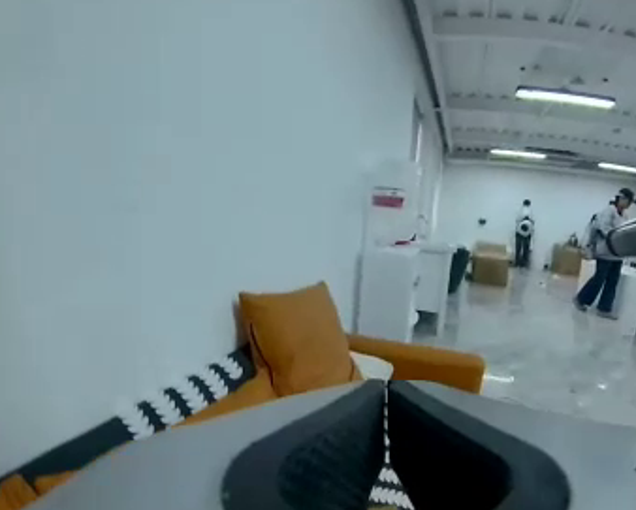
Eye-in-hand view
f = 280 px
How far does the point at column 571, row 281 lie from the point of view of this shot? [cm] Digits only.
380.1
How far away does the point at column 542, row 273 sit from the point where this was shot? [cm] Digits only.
410.1
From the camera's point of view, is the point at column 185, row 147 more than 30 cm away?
yep
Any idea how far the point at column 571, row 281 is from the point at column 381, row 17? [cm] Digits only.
519.2
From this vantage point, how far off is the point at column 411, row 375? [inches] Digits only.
39.0
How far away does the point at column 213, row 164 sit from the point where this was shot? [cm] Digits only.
64.0
